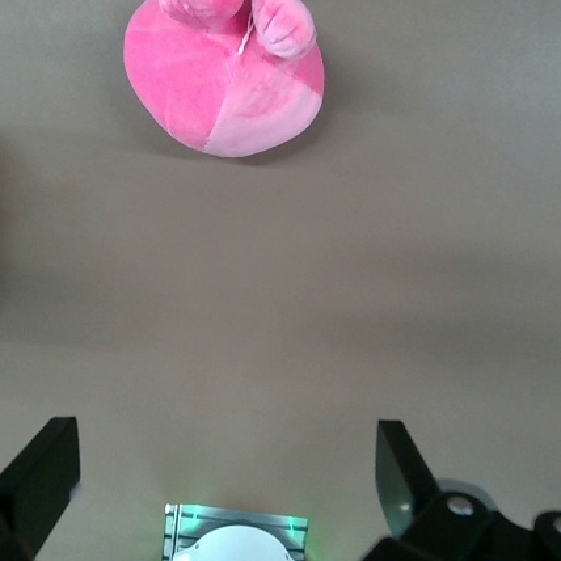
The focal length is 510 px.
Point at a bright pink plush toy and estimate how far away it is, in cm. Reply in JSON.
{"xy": [224, 66], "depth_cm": 39.0}
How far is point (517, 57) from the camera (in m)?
0.527
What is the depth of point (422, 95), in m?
0.538
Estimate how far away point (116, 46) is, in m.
0.528
